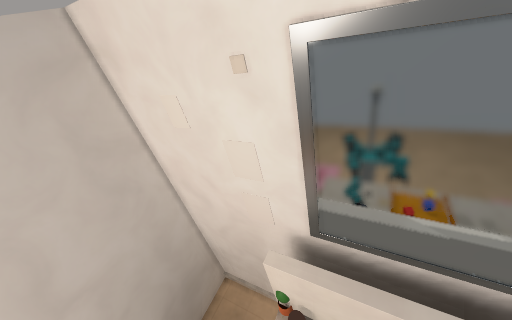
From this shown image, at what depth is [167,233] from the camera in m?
1.630

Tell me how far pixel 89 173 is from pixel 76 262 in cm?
47.5

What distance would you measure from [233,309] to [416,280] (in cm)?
176.9

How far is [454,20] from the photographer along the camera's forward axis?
1.448 feet

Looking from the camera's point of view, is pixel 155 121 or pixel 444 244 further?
pixel 155 121

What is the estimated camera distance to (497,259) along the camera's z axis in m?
0.744

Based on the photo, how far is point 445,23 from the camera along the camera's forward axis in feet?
1.490

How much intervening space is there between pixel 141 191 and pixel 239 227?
2.316ft

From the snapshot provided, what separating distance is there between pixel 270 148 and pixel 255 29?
446 mm

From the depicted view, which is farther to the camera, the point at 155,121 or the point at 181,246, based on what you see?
the point at 181,246

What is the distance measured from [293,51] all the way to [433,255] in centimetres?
96.2

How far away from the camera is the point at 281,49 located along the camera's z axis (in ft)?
2.124

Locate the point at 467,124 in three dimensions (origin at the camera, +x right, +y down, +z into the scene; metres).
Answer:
(0.541, -0.091, 0.545)

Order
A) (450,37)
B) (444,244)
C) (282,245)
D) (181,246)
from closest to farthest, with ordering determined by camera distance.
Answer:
1. (450,37)
2. (444,244)
3. (282,245)
4. (181,246)

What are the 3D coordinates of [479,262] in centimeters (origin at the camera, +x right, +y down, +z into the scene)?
(82.3, 37.7, 78.5)

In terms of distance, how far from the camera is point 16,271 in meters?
0.933

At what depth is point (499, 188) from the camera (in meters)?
0.603

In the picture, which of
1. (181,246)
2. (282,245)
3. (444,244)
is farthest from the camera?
(181,246)

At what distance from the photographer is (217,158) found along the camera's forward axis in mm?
1141

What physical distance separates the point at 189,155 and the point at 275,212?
23.50 inches

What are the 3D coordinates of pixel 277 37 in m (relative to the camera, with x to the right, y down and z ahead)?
(0.064, -0.363, 0.632)

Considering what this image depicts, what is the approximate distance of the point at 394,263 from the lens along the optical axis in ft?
3.333

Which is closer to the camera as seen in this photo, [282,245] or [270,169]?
[270,169]
